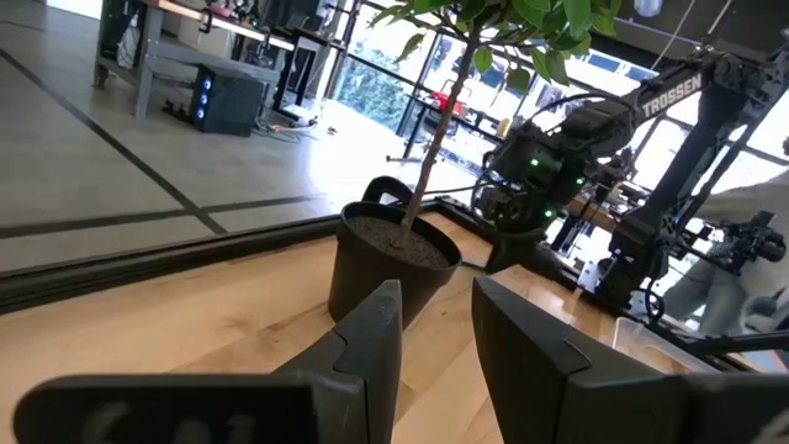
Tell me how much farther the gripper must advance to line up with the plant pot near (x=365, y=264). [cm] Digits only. 20.8
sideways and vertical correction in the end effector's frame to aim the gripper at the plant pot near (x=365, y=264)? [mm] left 39 and down 89
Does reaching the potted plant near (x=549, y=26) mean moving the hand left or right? right
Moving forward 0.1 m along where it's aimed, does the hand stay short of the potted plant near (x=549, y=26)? yep
